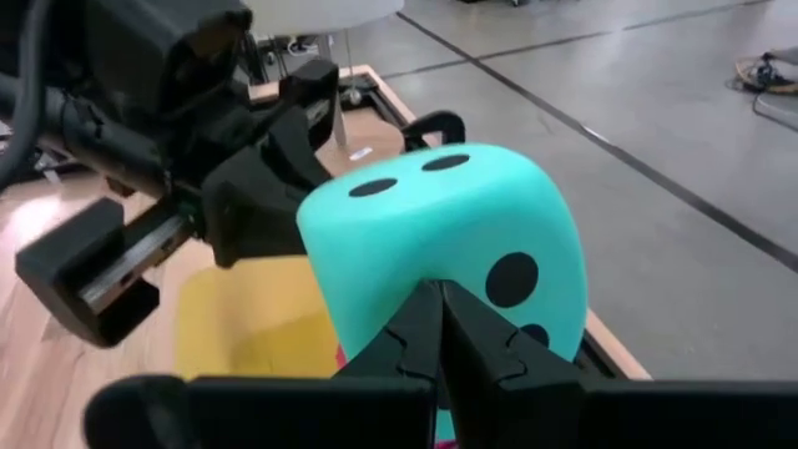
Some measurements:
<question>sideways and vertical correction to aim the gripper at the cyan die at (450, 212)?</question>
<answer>2 mm right, 23 mm up.</answer>
